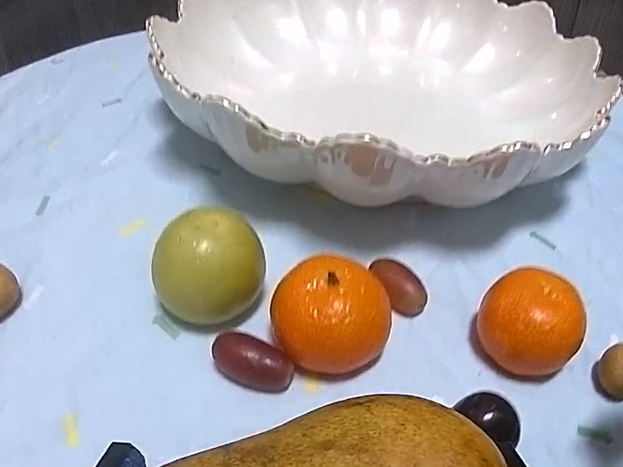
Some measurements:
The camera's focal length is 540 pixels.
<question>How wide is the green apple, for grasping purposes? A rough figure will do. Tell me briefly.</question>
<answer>Around 2 in across.</answer>
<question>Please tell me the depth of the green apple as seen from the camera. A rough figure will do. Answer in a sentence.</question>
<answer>That's 8 in.</answer>
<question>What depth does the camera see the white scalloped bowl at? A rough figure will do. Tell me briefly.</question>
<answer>Depth: 14 in.</answer>
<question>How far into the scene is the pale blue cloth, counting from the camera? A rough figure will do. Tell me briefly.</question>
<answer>Roughly 11 in.</answer>
